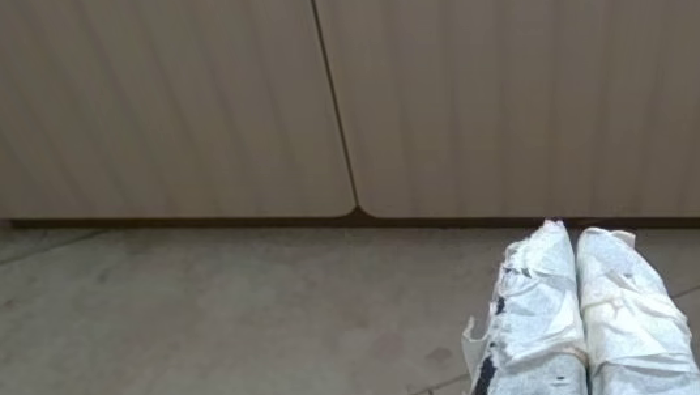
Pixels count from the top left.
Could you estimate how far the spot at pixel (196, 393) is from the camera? The spot at pixel (196, 393) sits about 89.0cm away.
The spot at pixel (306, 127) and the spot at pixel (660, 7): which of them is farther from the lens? The spot at pixel (306, 127), by depth.
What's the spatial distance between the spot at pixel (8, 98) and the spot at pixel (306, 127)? They're about 27.4cm apart.
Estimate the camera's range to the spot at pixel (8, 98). Depth: 87.7cm.
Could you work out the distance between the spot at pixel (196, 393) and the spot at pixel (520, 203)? That's roughly 38.9cm.
